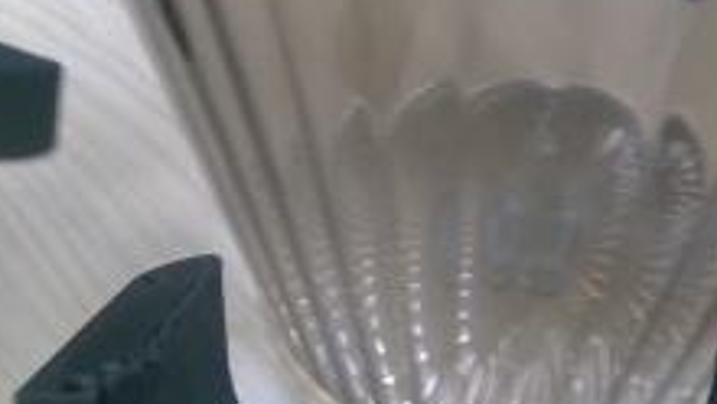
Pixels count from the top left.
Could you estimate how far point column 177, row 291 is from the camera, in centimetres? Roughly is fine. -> around 9 cm
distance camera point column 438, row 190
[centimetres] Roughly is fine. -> around 12 cm
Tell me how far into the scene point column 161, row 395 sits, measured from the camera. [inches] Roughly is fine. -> around 3 in
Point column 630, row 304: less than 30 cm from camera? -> yes
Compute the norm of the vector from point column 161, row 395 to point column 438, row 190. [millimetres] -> around 59 mm
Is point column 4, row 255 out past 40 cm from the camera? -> no
